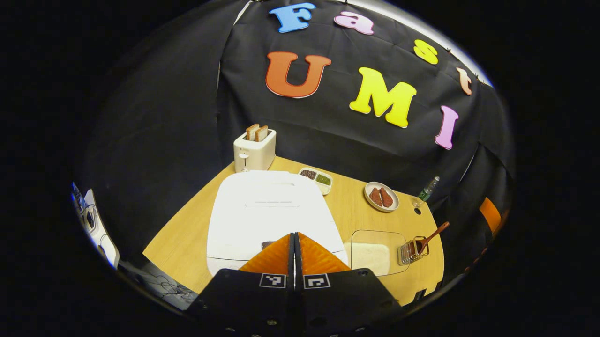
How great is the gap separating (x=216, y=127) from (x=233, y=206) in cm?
67.8

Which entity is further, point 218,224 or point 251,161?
point 251,161

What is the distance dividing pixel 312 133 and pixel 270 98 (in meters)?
0.29

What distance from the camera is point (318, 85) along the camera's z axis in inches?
23.00

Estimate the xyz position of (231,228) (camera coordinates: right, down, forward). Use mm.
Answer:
(-99, 96, 187)

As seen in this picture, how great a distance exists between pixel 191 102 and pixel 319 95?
0.61 m

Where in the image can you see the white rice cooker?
(263, 210)

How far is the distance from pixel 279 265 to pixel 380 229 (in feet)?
1.53

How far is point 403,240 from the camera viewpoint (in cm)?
37.4

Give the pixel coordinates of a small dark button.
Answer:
(267, 245)

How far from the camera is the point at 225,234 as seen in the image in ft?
0.58

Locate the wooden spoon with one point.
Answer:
(431, 236)

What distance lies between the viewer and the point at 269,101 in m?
0.64

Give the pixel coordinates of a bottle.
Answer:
(426, 189)

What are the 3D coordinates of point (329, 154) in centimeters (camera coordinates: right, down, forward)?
(15.3, -9.7, 74.6)

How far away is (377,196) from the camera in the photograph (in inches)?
21.91

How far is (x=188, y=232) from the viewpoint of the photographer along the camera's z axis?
11.00 inches

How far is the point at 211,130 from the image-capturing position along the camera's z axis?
2.221 feet

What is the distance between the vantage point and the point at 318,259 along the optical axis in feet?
0.32

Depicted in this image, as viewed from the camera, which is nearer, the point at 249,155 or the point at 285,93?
the point at 249,155

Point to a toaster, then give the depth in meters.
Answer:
(254, 150), 0.466 meters

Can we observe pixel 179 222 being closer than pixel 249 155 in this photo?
Yes

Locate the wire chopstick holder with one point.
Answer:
(413, 250)
